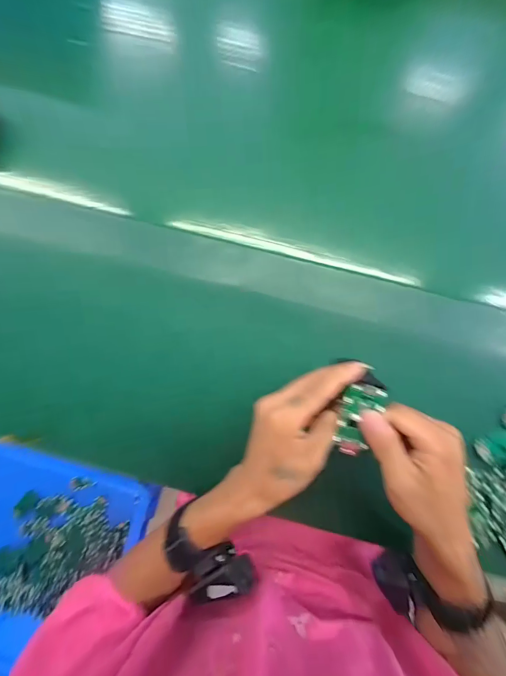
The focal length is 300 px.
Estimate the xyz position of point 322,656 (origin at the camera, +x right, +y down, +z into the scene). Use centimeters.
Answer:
(5.9, 27.1, 25.9)

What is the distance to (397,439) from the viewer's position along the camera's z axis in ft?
0.817

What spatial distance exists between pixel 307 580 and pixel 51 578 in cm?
58.1

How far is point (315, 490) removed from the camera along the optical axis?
1.319 feet

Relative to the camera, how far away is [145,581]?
287 millimetres

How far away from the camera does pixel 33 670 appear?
0.754ft

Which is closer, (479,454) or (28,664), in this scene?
(28,664)

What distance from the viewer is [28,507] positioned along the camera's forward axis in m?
0.668

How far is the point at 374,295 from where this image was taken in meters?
0.356

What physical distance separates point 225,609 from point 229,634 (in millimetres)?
25

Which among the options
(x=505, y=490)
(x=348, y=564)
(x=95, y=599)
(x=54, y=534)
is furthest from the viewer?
(x=54, y=534)

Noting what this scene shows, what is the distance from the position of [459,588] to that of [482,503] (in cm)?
12.0

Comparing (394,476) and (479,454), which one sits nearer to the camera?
(394,476)

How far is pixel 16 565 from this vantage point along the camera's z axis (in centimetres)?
64.2

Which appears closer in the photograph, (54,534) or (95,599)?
(95,599)

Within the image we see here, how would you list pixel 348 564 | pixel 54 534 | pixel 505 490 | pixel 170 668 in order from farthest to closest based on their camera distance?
1. pixel 54 534
2. pixel 348 564
3. pixel 505 490
4. pixel 170 668

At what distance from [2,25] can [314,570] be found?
3.854ft

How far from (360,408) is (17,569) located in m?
0.818

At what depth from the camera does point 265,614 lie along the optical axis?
0.291m

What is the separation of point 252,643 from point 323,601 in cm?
14.7

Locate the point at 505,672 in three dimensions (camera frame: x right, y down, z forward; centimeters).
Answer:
(23.3, 30.9, 28.2)

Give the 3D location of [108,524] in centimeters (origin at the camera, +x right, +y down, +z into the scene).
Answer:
(-30.7, 39.7, 64.9)

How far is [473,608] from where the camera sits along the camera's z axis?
0.263 m
